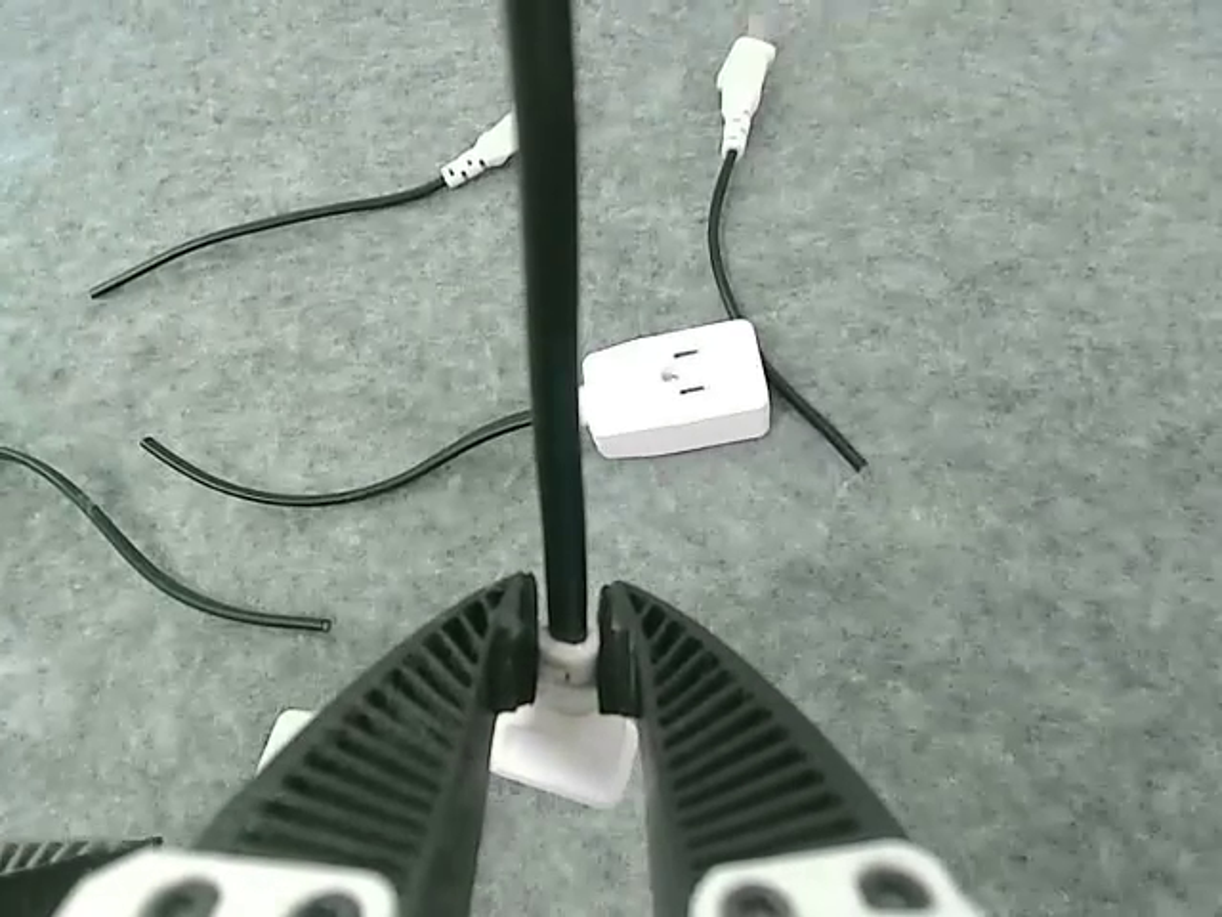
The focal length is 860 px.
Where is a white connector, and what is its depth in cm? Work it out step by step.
Position in the image: (749, 62)
Endpoints: (721, 141), (754, 39)
Apparent size = sqrt((754 - 721)^2 + (141 - 39)^2) = 107 px
Actual size: about 3.9 cm
Depth = focal length * actual size / apparent size = 860 * 3.9 / 107 = 31.3 cm
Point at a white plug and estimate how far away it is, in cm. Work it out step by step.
Position in the image: (669, 392)
Endpoints: (662, 335), (684, 450)
Apparent size = sqrt((684 - 662)^2 + (450 - 335)^2) = 117 px
Actual size: about 3.3 cm
Depth = focal length * actual size / apparent size = 860 * 3.3 / 117 = 24.3 cm
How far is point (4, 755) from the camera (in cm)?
22.9
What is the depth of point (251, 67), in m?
0.351
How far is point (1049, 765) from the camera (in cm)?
20.4
